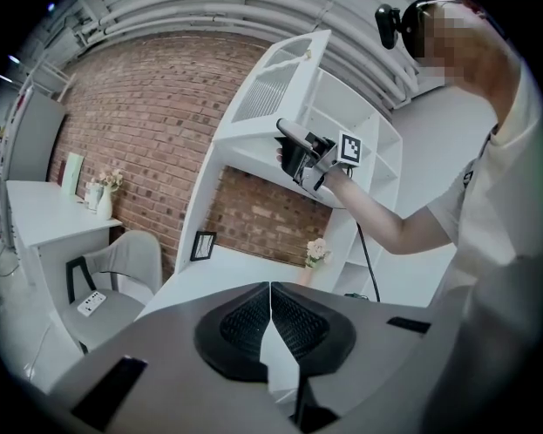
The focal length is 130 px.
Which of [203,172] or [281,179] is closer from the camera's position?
[203,172]

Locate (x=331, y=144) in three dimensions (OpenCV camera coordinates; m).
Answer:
(0.119, -0.145, 0.229)

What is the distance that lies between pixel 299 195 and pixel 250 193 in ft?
0.996

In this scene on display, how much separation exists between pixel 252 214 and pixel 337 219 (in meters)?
0.497

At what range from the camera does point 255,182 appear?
2.443 feet

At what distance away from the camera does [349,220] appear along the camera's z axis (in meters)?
0.625

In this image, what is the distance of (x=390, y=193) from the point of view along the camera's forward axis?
0.657 m

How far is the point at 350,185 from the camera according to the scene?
0.915 ft

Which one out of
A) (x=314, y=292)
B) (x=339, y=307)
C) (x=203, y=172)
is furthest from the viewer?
(x=203, y=172)

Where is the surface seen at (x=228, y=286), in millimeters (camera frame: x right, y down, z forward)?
(-180, 293, 503)

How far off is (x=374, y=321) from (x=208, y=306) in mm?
88

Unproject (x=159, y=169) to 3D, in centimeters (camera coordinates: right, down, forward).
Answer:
(-66.1, -28.2, 61.2)

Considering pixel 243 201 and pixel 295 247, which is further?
pixel 295 247

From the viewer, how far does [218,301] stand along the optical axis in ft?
0.231

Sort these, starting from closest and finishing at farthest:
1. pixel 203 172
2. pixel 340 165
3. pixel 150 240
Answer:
1. pixel 340 165
2. pixel 203 172
3. pixel 150 240

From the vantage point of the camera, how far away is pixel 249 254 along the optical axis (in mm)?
788

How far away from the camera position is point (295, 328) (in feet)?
0.232

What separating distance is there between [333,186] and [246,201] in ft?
1.783

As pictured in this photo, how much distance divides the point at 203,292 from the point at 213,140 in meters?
0.531

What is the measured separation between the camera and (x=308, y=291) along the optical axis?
0.085 metres

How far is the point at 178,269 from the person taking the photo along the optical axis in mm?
419

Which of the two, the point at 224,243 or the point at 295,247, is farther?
the point at 295,247

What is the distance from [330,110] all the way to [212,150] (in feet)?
2.647
